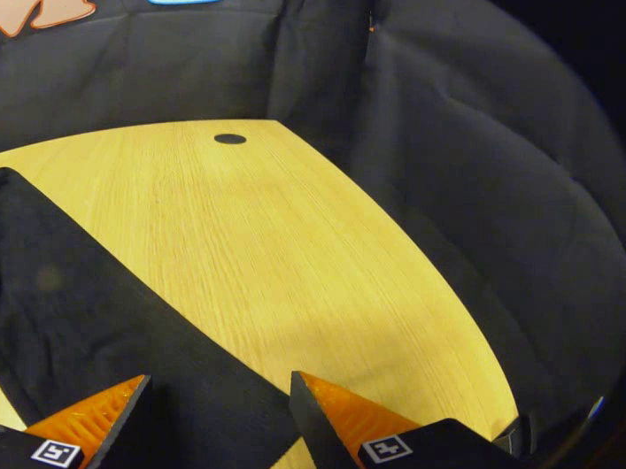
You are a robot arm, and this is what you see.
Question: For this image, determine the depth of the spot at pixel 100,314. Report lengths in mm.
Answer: 156 millimetres.

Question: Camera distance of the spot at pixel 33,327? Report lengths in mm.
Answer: 123 millimetres.

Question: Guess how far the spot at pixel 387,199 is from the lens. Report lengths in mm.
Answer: 869 millimetres.

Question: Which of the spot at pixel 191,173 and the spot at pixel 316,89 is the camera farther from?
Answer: The spot at pixel 316,89.

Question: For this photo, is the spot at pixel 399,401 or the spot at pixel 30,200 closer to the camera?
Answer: The spot at pixel 399,401.

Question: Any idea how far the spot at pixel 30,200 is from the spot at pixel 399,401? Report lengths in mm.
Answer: 455 millimetres.

